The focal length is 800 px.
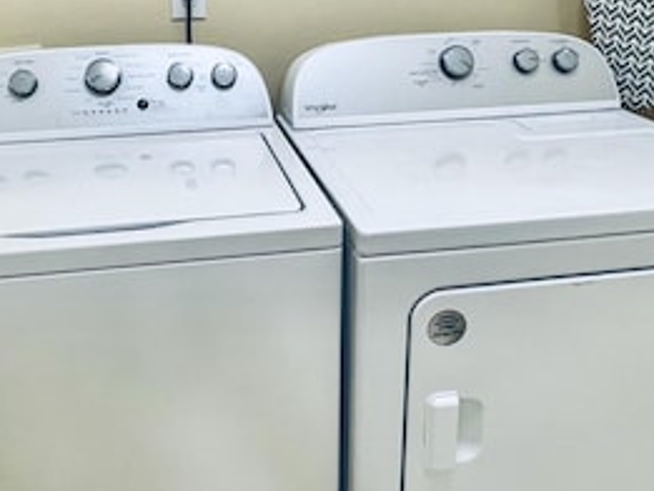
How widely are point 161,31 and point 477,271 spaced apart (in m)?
0.95

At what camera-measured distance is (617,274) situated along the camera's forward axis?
1.19 meters

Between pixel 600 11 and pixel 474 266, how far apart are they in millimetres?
901

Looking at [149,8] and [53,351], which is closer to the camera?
[53,351]

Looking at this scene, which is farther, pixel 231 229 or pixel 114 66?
pixel 114 66

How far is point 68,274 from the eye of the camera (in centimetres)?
106

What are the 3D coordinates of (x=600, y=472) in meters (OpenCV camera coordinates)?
(0.44, 0.36, 1.34)

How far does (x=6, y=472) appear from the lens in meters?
1.17

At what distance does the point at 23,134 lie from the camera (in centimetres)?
147

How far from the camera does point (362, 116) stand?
5.14 feet

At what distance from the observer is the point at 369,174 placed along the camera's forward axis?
131 centimetres

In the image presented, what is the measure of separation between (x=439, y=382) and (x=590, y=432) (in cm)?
28

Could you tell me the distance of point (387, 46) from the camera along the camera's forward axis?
5.19ft

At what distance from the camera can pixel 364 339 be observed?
3.81ft

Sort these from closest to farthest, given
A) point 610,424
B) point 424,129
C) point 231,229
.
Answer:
point 231,229
point 610,424
point 424,129

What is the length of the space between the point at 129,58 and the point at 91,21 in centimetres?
24

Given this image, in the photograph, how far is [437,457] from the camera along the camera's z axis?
125cm

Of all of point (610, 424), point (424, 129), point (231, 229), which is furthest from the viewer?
point (424, 129)

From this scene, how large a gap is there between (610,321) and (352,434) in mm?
424

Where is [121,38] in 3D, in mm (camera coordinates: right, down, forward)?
(-444, -449, 1692)

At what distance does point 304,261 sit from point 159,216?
0.70 feet

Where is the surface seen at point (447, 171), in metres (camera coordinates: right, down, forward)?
(0.20, -0.13, 1.32)

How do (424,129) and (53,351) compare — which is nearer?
(53,351)
